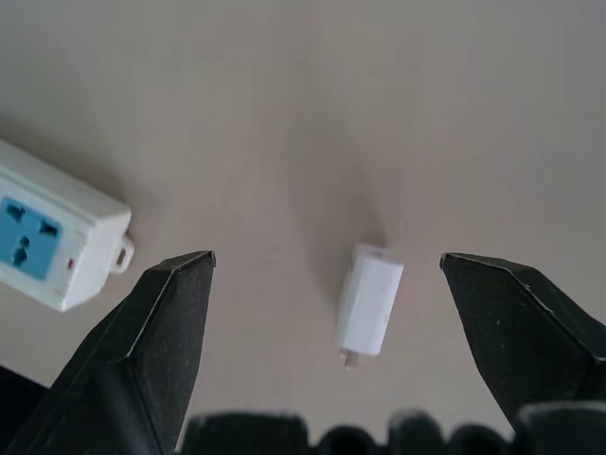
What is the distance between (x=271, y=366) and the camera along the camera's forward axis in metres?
0.226

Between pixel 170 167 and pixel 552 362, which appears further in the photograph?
pixel 170 167

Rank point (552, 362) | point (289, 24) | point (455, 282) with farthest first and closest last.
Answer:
point (289, 24) > point (455, 282) > point (552, 362)

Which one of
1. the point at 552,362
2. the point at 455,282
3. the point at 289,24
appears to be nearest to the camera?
the point at 552,362

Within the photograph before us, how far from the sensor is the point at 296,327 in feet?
0.728

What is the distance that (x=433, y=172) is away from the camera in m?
0.203

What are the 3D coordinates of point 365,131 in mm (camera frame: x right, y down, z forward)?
(36, -52, 204)

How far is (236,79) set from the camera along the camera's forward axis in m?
0.208

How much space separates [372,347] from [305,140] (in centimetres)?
11.5

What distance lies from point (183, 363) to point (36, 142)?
216mm

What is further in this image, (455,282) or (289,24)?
(289,24)

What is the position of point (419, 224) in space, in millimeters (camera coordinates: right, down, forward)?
(67, -1, 207)

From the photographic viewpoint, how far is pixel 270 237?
21.9 cm

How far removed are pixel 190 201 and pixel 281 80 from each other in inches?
3.42

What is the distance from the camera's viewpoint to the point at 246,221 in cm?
21.9

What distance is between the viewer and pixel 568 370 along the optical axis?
0.060 meters

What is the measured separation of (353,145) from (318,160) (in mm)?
21

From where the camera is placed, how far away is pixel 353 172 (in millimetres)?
208

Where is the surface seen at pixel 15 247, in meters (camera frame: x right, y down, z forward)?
(-0.151, 0.011, 0.198)

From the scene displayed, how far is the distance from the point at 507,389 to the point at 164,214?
199 millimetres

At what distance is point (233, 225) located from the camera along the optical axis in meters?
0.221

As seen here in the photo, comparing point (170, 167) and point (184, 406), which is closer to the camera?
point (184, 406)

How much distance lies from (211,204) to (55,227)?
0.083m
